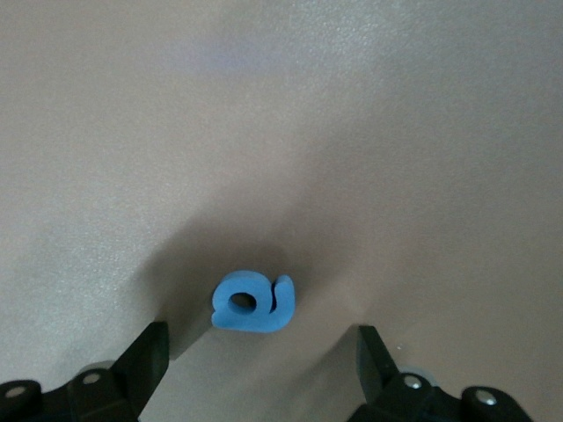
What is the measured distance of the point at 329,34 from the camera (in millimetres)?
124

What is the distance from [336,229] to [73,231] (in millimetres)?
106

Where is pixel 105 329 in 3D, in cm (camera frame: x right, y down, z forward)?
(-7.6, 4.9, 14.4)

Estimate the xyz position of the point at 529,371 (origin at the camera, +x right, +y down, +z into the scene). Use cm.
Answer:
(11.3, 7.2, 15.6)

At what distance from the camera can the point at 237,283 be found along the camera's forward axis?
0.447 feet

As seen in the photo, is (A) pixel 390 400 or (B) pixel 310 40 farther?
(B) pixel 310 40

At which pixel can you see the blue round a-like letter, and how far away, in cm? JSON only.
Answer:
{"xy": [252, 305], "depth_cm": 14.3}

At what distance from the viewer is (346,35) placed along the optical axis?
0.12 metres

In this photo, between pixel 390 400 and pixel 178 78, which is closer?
pixel 390 400

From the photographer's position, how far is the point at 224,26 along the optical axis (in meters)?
0.12

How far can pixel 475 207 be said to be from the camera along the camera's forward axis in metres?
0.14

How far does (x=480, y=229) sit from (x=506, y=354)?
6.2cm

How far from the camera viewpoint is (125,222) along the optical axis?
13.5 cm

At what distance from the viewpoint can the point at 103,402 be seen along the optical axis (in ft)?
0.32

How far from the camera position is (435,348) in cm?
15.2

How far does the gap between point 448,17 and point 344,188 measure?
0.07 meters

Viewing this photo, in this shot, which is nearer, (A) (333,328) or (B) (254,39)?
(B) (254,39)

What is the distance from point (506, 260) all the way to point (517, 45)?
0.281ft
